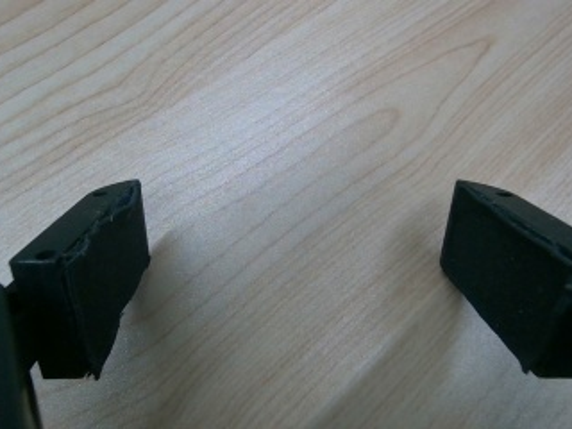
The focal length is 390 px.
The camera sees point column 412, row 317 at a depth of 10 cm.
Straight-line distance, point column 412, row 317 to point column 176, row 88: 10 cm.
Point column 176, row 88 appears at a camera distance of 12 cm.
